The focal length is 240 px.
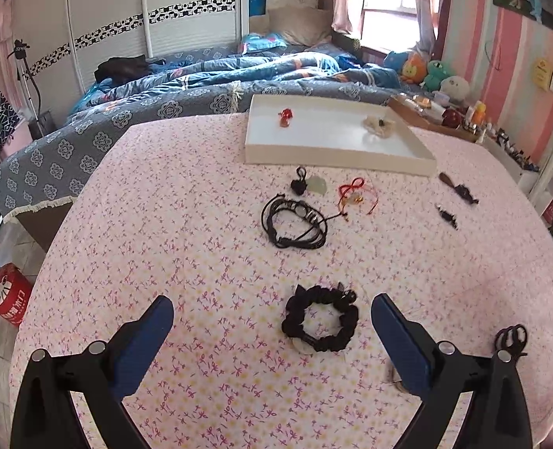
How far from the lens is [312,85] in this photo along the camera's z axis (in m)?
0.759

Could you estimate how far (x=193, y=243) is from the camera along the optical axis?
253 millimetres

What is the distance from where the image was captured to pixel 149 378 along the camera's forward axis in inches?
6.10

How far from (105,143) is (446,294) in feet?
3.196

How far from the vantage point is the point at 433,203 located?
0.321 meters

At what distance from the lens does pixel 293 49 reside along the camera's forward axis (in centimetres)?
188.2

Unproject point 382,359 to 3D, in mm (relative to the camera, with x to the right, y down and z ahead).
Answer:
(96, 119, 177)

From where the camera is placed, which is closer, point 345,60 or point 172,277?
point 172,277

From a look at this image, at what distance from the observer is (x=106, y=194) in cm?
30.6

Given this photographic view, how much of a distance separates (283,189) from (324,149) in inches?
3.36

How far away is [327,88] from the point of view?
741 millimetres

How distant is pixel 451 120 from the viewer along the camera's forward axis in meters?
0.586

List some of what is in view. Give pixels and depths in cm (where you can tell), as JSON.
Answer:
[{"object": "coiled black cord bracelet", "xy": [295, 223]}, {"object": "counter", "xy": [193, 200], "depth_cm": 29.8}, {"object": "red string bracelet", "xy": [357, 195]}, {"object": "pale green pendant", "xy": [310, 183], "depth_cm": 32.2}, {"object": "black ruffled fabric scrunchie", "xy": [321, 324], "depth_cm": 20.1}, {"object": "shallow white rectangular tray", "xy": [334, 160], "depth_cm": 34.9}]

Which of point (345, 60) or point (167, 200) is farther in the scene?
point (345, 60)

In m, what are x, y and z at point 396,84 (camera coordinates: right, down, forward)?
(0.602, -0.704, 0.957)

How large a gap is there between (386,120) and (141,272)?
575 millimetres

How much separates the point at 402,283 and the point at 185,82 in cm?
145.8

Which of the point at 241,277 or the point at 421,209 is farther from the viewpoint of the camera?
the point at 421,209
